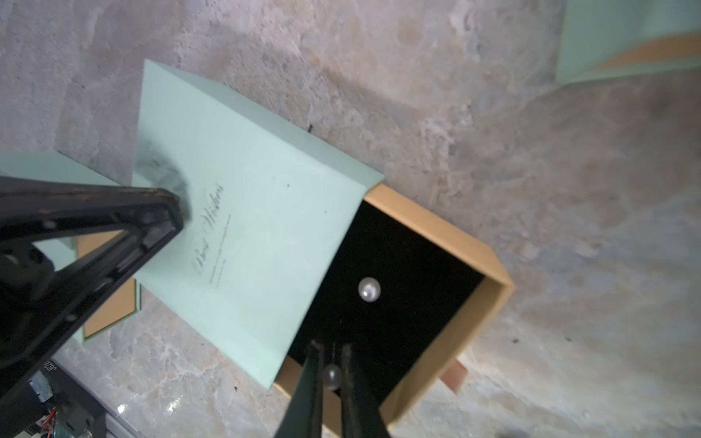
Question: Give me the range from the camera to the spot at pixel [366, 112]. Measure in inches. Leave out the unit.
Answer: 3.9

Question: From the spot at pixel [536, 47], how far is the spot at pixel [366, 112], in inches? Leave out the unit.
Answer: 2.2

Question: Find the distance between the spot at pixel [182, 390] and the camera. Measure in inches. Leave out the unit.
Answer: 7.6

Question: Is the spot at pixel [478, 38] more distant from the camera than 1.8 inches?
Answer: Yep

